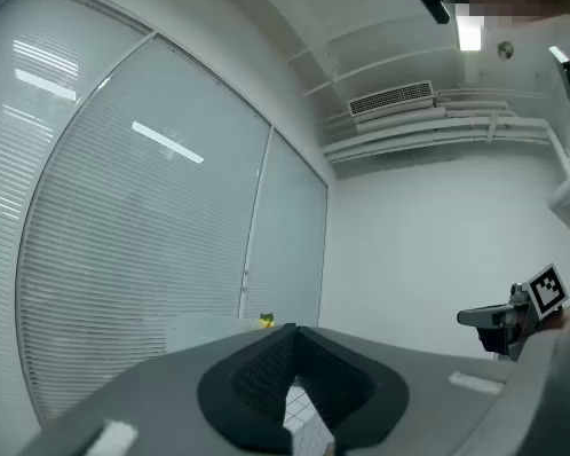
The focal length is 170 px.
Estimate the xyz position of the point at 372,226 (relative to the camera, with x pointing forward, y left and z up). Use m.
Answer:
(1.993, -1.086, 0.033)

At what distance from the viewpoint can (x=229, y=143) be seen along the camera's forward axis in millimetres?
1061

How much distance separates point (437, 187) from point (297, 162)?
1814 mm

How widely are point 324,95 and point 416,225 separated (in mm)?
2076

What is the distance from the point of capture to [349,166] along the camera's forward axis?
2520 millimetres

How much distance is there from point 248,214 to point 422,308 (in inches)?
75.98

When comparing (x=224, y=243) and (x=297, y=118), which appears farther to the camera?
(x=297, y=118)

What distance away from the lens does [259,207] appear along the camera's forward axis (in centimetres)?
122.6

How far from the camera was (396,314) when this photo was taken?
1.493 metres

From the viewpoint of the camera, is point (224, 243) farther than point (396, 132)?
No

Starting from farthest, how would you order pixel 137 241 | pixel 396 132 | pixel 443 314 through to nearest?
1. pixel 396 132
2. pixel 443 314
3. pixel 137 241

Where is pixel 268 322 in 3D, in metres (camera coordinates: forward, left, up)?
(0.959, 0.107, -0.573)

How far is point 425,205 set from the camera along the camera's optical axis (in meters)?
1.742

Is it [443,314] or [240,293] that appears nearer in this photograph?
[240,293]

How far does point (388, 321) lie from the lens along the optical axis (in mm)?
1507

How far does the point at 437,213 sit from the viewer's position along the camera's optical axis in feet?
5.335

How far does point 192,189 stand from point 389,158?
2.572m

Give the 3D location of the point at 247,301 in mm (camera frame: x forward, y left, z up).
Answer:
(1058, 248, -480)

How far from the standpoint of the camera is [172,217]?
0.763 metres

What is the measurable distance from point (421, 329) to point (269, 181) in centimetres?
207.4

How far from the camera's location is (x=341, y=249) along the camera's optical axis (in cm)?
207.3

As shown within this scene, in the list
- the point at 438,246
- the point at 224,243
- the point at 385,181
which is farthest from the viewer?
the point at 385,181

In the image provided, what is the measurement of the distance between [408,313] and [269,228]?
1.673 meters
